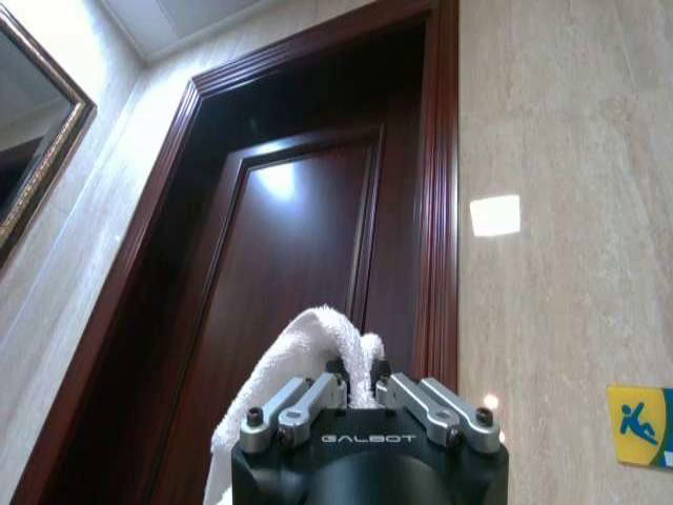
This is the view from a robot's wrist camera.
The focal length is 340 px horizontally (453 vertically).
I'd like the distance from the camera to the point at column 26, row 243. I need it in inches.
38.6 inches

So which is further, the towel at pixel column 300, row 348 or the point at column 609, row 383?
The point at column 609, row 383

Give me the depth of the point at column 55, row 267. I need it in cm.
97.9 centimetres

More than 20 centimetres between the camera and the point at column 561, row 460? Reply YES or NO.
YES

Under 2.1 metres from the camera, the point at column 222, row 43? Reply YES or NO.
YES

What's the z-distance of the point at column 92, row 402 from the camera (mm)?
708 millimetres

